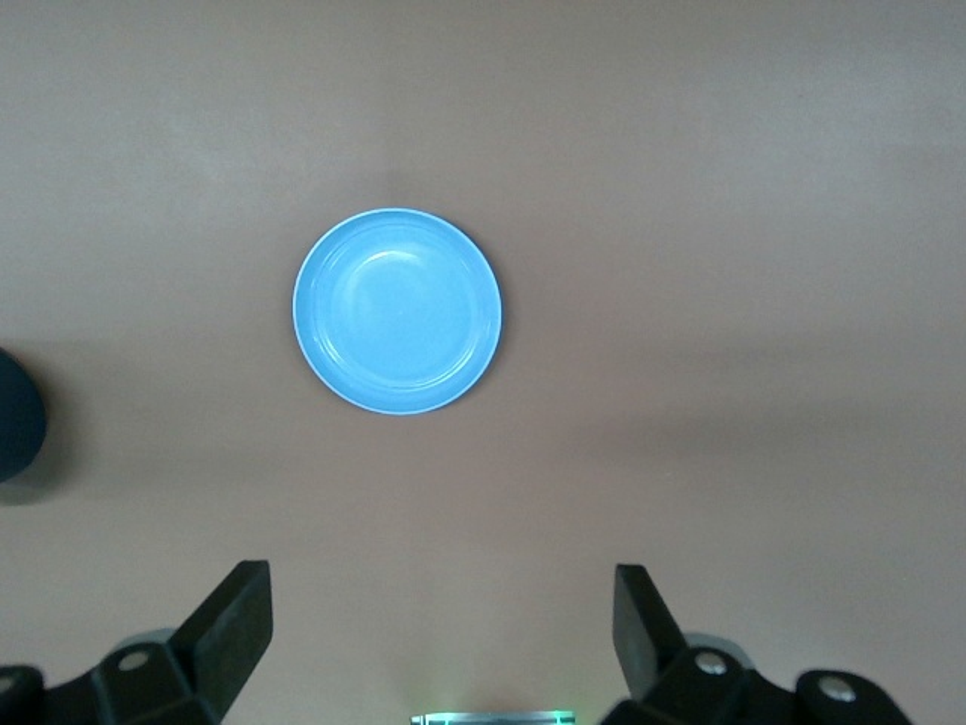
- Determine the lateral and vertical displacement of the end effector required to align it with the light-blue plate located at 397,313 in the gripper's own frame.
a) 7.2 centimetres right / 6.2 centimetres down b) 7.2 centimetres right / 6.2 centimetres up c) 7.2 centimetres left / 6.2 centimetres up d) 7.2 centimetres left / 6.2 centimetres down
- c
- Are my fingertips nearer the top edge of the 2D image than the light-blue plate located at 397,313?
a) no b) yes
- a
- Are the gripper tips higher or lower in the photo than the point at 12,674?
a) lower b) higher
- b
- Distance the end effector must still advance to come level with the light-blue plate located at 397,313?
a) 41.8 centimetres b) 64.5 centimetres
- a
